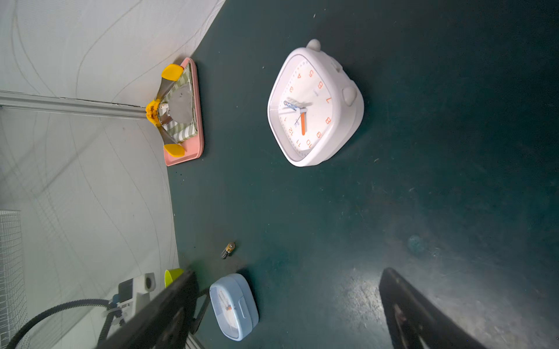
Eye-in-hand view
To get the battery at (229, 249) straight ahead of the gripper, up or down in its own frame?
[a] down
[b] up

a

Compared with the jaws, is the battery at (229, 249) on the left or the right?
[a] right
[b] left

b

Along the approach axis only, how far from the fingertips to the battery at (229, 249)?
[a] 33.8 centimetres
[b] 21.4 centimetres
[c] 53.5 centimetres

b

